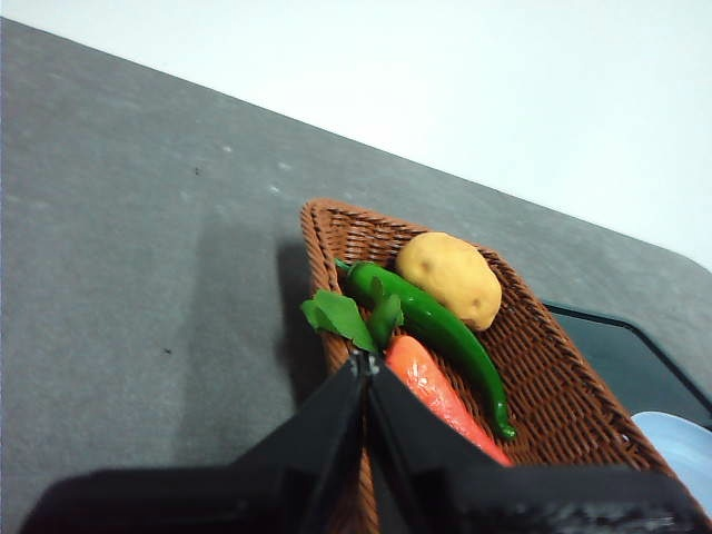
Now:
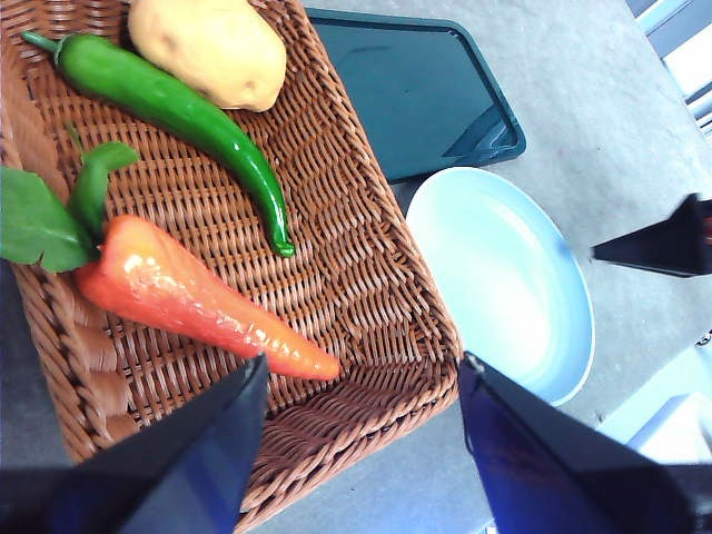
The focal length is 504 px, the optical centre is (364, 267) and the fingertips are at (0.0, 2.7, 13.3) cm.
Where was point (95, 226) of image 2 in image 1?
[383, 339]
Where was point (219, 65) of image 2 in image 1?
[458, 282]
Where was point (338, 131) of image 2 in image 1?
[550, 343]
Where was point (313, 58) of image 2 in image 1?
[523, 295]
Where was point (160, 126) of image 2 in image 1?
[406, 324]
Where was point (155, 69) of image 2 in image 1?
[411, 285]
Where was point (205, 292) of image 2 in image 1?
[456, 412]
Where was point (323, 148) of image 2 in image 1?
[535, 357]
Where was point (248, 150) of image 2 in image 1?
[475, 345]
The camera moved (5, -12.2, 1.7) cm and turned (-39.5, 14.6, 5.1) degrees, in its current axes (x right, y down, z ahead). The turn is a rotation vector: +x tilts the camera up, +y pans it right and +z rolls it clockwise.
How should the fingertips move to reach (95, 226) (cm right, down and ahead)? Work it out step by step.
In image 1: (383, 339)
Lens distortion: small
Corrected for the turn = (383, 339) rotated by (39.5, -14.6, -5.1) degrees = (229, -41)
Parallax in y = -41 - 226 = -267 px
Pixels from centre = -41 - 267 = -308 px
Depth = (focal length * move down - pixels from centre * move ahead) / parallax = (504 * (-12.2) - (-308) * 1.7) / (-267) = (-6148.8 - (-523.6)) / (-267) = -5625.2 / (-267) = 21.1 cm
Right of the camera = (x - centre x) * depth / focal length = (95 - 364) * 21.1 / 504 = -11.3 cm
Down from the camera = (y - centre y) * depth / focal length = (226 - 267) * 21.1 / 504 = -1.7 cm
From the fingertips = (right, down, depth) - fingertips = (-11.3, -1.7, 21.1) - (0.0, 2.7, 13.3) = (-11.3, -4.4, 7.8) cm
Between the fingers? no
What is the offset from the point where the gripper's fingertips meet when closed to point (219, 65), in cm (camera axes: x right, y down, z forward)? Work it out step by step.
In image 1: (458, 282)
Lens distortion: small
Corrected for the turn = (458, 282) rotated by (39.5, -14.6, -5.1) degrees = (313, -127)
Parallax in y = -127 - 65 = -192 px
Pixels from centre = -127 - 267 = -394 px
Depth = (focal length * move down - pixels from centre * move ahead) / parallax = (504 * (-12.2) - (-394) * 1.7) / (-192) = (-6148.8 - (-669.8)) / (-192) = -5479 / (-192) = 28.5 cm
Right of the camera = (x - centre x) * depth / focal length = (219 - 364) * 28.5 / 504 = -8.2 cm
Down from the camera = (y - centre y) * depth / focal length = (65 - 267) * 28.5 / 504 = -11.4 cm
From the fingertips = (right, down, depth) - fingertips = (-8.2, -11.4, 28.5) - (0.0, 2.7, 13.3) = (-8.2, -14.1, 15.2) cm
Between the fingers? no
